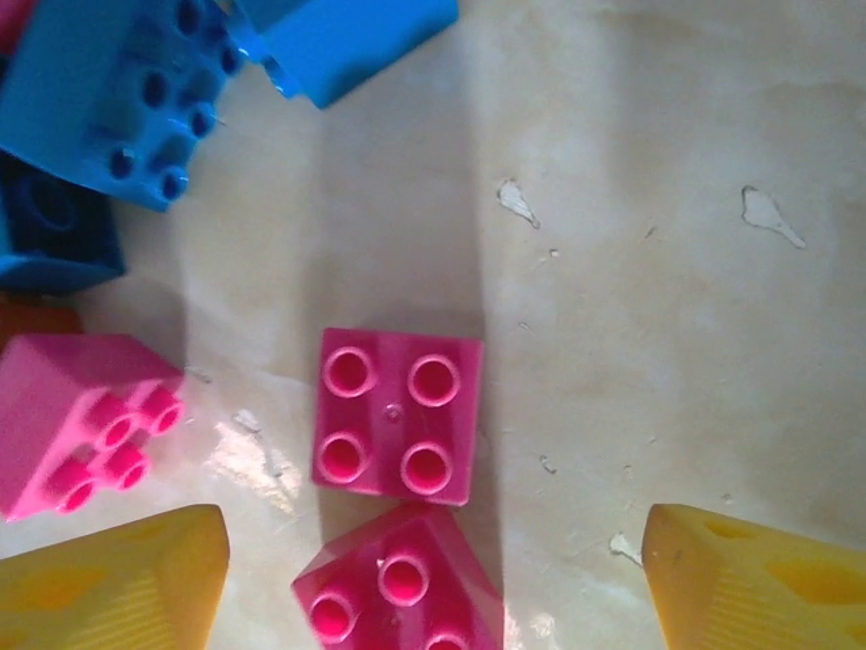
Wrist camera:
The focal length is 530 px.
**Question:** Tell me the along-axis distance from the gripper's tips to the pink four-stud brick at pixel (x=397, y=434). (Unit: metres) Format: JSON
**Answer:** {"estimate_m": 0.014}

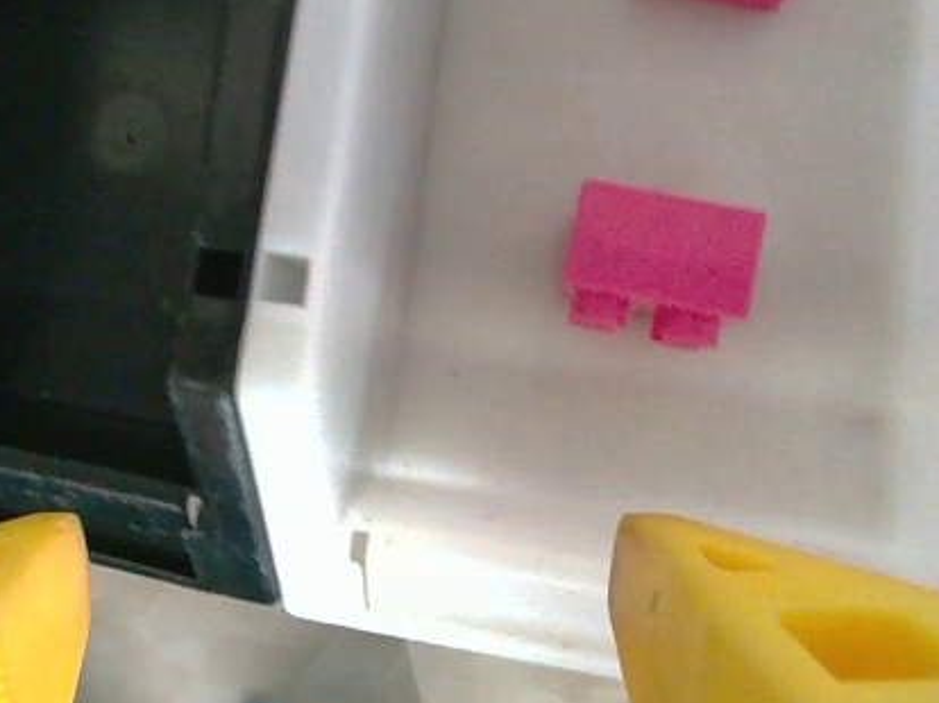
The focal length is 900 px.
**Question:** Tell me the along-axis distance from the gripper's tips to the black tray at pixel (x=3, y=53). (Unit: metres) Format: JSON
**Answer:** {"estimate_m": 0.152}

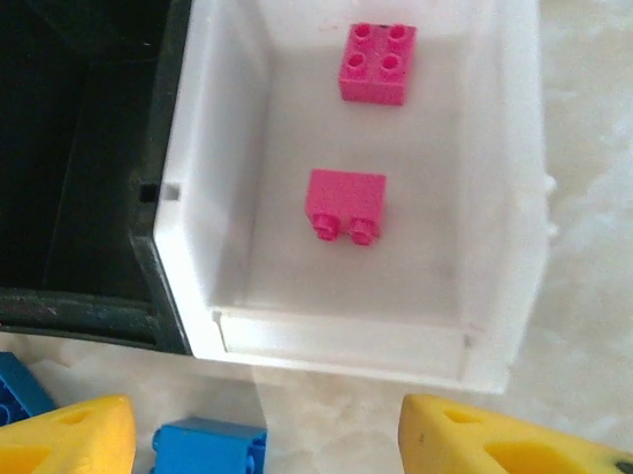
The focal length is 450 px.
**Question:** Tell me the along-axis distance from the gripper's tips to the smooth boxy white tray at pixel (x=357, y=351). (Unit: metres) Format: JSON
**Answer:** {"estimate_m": 0.068}

